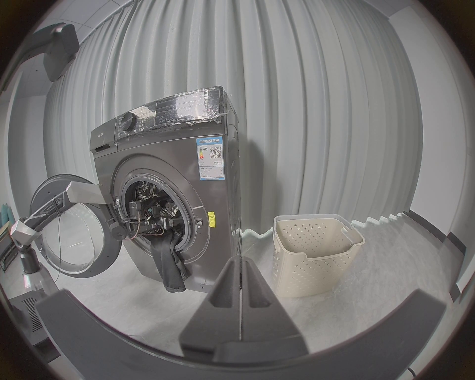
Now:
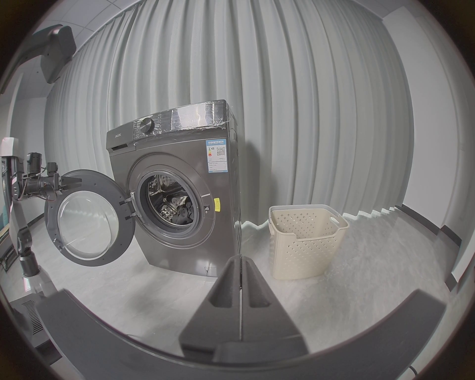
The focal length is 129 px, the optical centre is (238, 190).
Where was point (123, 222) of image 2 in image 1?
[109, 232]
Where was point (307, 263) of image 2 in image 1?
[315, 281]
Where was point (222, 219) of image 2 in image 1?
[218, 235]
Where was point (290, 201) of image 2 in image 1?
[297, 207]
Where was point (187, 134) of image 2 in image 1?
[174, 131]
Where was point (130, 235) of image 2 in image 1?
[117, 246]
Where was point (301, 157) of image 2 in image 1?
[309, 159]
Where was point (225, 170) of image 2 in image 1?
[222, 177]
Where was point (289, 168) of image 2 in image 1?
[295, 171]
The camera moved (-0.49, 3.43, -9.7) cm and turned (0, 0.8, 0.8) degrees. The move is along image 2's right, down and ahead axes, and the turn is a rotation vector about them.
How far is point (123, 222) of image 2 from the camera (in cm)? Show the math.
In image 1: (109, 232)
Lens distortion: too large to triangulate
Depth ≈ 46.7 cm
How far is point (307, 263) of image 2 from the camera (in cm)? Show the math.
In image 1: (315, 281)
Lens distortion: too large to triangulate
Depth ≈ 54.3 cm
